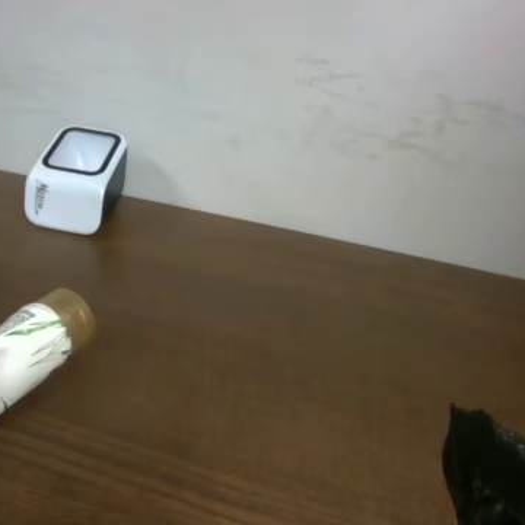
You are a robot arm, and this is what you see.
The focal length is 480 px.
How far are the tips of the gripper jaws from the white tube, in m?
0.226 meters
